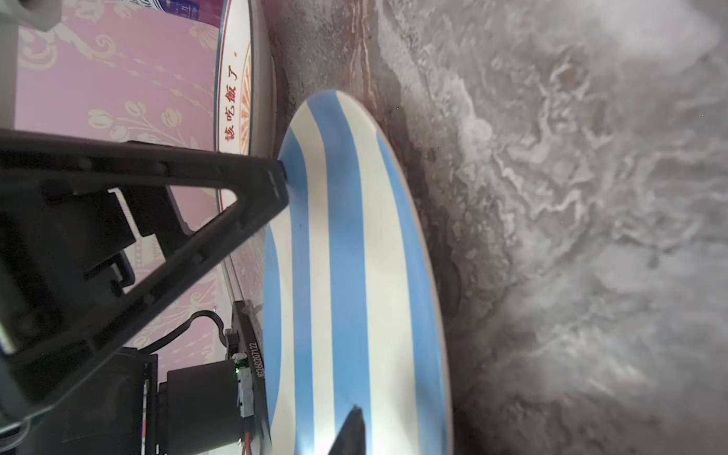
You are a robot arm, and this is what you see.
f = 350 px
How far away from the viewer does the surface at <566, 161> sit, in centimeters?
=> 6.6cm.
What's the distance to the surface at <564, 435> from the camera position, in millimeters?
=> 67mm.
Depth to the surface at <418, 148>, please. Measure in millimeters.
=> 110mm.
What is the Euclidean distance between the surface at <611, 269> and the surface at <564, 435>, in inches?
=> 1.3in.
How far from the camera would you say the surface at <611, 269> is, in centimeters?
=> 5.9cm.
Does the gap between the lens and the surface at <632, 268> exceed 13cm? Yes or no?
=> No.
